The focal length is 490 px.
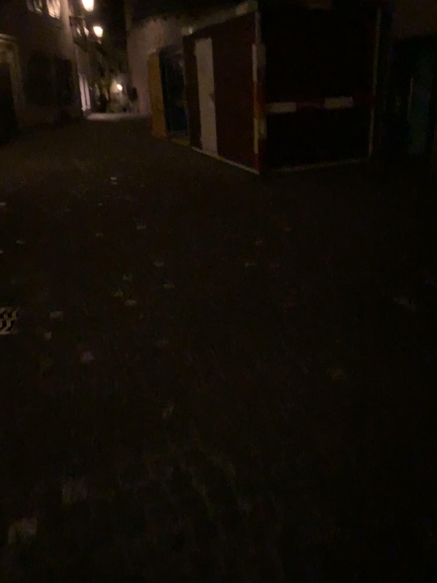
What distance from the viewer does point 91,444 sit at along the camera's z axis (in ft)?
6.68

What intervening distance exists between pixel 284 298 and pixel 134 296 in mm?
1069

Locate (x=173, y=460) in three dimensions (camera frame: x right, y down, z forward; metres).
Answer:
(-0.18, 0.69, 1.92)

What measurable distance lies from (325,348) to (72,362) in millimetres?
1392

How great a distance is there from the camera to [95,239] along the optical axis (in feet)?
16.0

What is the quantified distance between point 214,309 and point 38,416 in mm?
1313

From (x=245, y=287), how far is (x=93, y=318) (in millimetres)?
1084

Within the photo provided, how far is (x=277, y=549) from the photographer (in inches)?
61.0

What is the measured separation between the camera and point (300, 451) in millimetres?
1935

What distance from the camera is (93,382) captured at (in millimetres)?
2484

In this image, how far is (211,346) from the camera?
2748 millimetres

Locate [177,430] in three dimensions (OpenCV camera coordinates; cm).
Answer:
(-17, 62, 209)

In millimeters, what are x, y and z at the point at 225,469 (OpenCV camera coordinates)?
(30, 707, 1865)

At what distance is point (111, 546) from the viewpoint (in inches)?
62.1

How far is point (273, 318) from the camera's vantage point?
2998 millimetres

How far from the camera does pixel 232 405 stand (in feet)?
7.32

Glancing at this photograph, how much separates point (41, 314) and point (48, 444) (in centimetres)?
143
